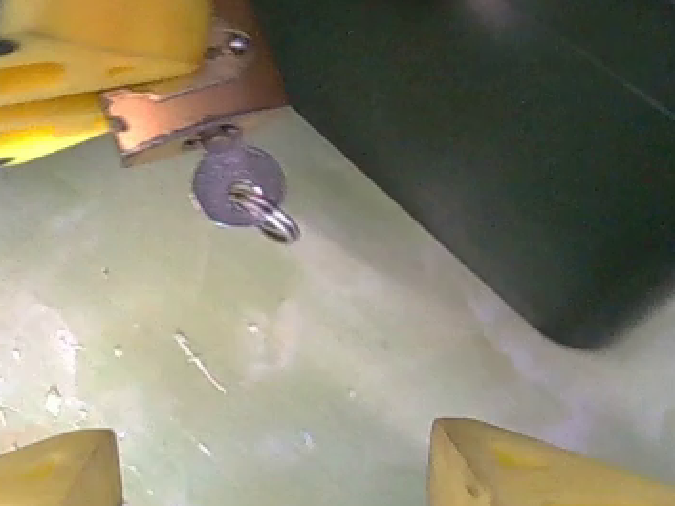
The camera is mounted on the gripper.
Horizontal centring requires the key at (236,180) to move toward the right.
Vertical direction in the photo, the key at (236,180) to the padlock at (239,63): up.
